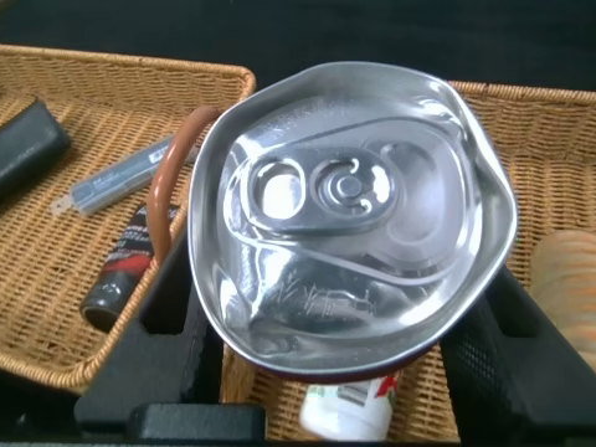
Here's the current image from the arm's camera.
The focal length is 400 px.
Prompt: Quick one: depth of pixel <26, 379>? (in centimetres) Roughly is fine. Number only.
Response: 31

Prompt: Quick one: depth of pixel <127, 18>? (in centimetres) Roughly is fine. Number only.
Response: 56

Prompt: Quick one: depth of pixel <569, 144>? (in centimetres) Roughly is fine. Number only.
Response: 34

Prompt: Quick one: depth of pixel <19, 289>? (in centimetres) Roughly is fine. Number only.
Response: 35

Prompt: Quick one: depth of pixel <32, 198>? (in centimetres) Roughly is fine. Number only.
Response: 40

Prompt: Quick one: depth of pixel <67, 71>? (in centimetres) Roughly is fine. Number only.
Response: 44

